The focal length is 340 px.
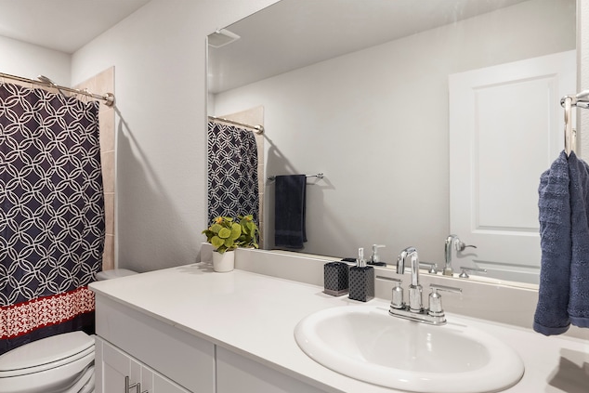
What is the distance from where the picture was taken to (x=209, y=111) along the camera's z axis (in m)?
1.73

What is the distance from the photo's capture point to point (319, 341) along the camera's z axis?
2.48 feet

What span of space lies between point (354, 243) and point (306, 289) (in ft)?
0.78

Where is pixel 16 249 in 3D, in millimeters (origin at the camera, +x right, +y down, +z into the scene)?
(-1413, 269, 1742)

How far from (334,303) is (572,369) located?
1.89 feet

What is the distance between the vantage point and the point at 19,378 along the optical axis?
1.51 metres

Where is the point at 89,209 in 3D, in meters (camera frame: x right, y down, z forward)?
(-1.21, 0.08, 2.03)

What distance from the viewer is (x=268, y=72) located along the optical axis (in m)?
1.50

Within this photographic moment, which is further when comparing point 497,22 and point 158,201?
point 158,201

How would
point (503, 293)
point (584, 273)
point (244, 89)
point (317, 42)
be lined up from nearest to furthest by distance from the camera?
point (584, 273) < point (503, 293) < point (317, 42) < point (244, 89)

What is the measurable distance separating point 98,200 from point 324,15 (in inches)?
65.3

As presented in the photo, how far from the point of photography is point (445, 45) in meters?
1.07

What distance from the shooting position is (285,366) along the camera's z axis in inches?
26.9

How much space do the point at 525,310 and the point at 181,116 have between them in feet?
5.64

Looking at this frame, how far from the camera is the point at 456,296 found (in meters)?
0.98

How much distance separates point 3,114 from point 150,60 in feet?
2.63

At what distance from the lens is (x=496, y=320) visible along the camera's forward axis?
913mm

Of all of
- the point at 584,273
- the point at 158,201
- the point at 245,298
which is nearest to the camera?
the point at 584,273

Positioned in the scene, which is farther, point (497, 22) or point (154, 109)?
point (154, 109)

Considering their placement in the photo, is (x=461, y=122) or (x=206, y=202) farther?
(x=206, y=202)

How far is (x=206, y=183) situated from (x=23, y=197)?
956mm

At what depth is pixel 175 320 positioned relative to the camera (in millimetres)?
938

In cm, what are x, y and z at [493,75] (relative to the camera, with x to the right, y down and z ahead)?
(57, -34, 98)
